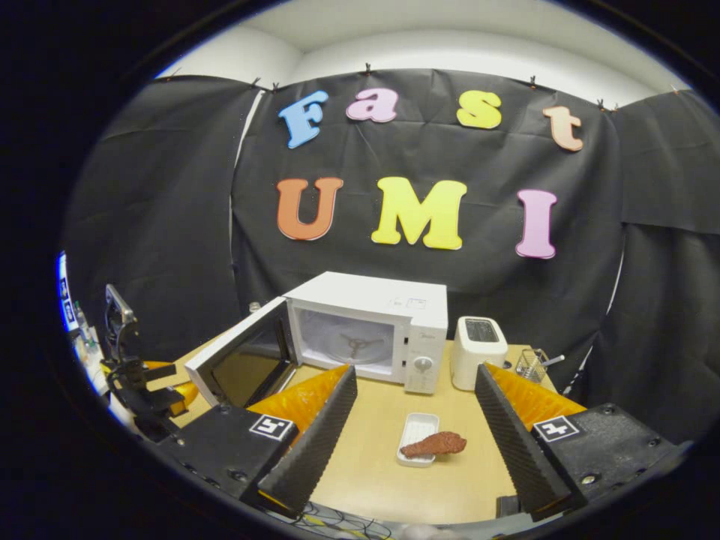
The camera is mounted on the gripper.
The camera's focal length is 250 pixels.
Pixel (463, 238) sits 84.5cm from the camera.
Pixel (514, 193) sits 73.9cm from the camera.
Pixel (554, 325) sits 74.1cm from the camera.
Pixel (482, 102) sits 69.1cm from the camera.
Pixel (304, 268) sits 102.8cm from the camera.
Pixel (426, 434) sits 36.7cm from the camera.
